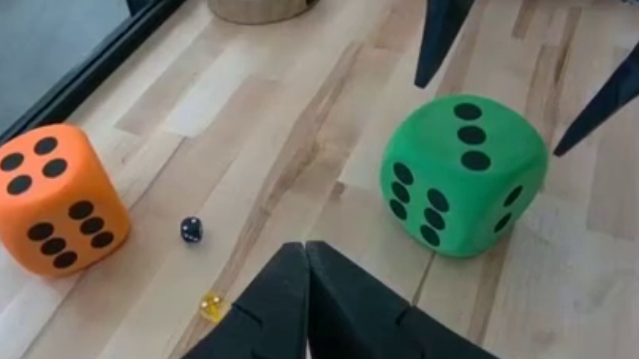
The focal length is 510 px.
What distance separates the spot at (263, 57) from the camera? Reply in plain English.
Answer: Maybe 52.0 cm.
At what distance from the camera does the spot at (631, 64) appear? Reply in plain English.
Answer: Maybe 25.0 cm.
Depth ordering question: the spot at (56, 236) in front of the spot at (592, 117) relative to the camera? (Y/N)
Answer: N
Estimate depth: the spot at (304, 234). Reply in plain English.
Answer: That's 38.2 cm.
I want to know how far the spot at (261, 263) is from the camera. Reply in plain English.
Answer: The camera is 36.7 cm from the spot at (261, 263).
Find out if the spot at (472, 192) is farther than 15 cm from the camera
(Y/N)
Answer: Y
